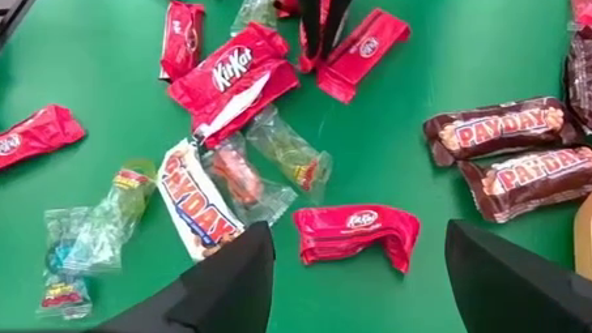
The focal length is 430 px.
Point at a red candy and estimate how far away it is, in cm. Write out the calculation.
Location: (50, 129)
Edge pixels: (12, 126), (25, 159)
Apparent size = sqrt((25 - 12)^2 + (159 - 126)^2) = 35 px
Actual size ≈ 2.6 cm
Distance from the camera = focal length * actual size / apparent size = 430 * 2.6 / 35 = 31.9 cm
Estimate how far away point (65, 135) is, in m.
0.317
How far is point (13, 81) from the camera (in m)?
0.354
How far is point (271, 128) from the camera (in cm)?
30.5
